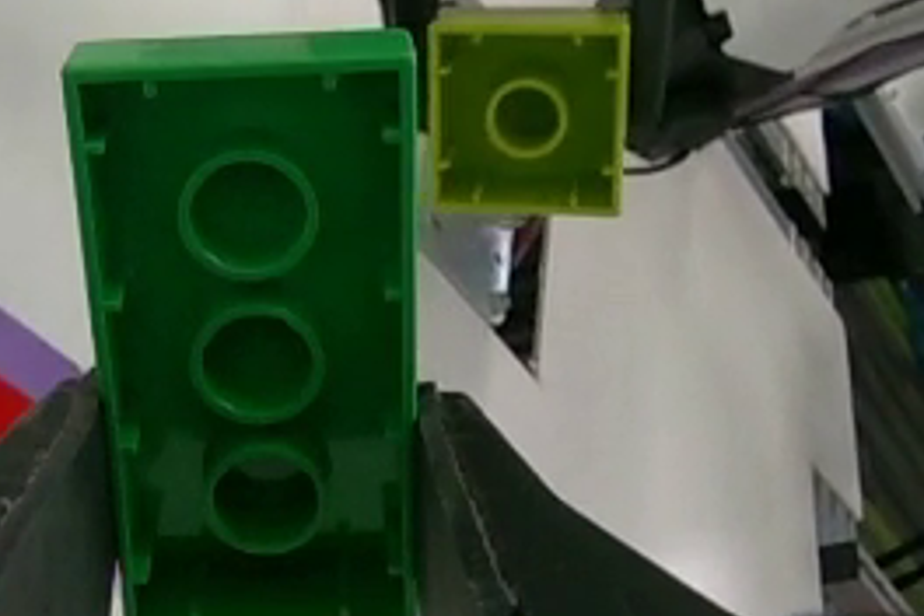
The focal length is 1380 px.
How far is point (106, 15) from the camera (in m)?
0.509
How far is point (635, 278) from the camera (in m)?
0.845
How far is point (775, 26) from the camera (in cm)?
57.9
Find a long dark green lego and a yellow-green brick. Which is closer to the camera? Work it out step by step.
Long dark green lego: pixel (239, 162), depth ≈ 13.3 cm
Yellow-green brick: pixel (530, 82), depth ≈ 22.1 cm
Compare the depths: 13.3 < 22.1
Closer to the camera: long dark green lego
